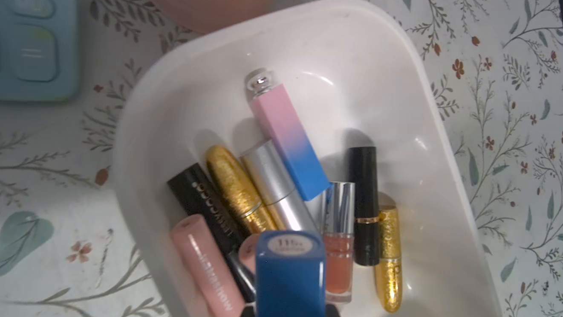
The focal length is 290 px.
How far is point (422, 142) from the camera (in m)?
0.173
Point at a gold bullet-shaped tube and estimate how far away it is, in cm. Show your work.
Location: (233, 183)
Opposite edges: (224, 199), (252, 183)
Size in pixels = sqrt((252 - 224)^2 + (199 - 183)^2) = 32 px
True size: about 1.8 cm
Depth = focal length * true size / size in pixels = 290 * 1.8 / 32 = 16.3 cm
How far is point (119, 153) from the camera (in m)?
0.100
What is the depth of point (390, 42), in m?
0.159
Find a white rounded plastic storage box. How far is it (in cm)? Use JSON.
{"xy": [336, 48], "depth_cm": 18.0}
